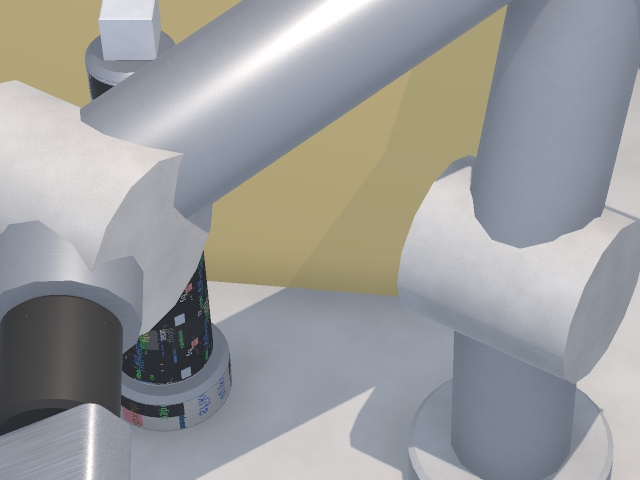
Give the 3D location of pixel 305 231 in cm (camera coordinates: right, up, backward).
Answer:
(-1.0, 0.6, -129.5)

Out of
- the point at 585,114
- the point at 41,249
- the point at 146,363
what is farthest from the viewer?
the point at 146,363

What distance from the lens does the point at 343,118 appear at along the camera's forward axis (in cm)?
121.8

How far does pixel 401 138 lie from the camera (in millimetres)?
1223

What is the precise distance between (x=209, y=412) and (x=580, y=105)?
0.380m

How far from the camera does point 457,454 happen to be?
46.15 inches

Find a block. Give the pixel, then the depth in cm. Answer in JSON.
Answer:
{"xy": [129, 29], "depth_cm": 104.5}

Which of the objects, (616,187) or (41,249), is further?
(616,187)

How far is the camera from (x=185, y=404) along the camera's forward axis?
1.222m

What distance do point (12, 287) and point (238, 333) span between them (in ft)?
1.470

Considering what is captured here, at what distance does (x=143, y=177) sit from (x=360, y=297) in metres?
0.467

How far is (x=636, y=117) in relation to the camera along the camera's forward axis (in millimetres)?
1459

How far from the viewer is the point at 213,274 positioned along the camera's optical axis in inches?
52.67

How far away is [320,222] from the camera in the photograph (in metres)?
1.287

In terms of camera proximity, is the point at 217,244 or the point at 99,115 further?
the point at 217,244

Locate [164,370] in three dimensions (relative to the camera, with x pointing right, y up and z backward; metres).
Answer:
(-0.101, -0.085, -1.210)

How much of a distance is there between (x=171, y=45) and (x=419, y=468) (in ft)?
1.021

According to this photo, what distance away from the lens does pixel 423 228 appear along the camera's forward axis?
1.052 metres
